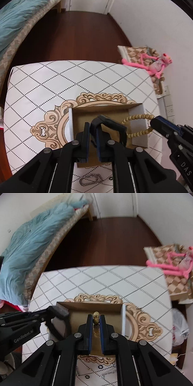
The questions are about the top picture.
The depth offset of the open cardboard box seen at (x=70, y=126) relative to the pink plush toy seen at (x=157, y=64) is -45.6 centimetres.
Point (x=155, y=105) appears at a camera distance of 31.7 centimetres.
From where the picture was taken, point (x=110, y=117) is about 24.6 centimetres away.
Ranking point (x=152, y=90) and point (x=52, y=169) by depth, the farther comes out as point (x=152, y=90).
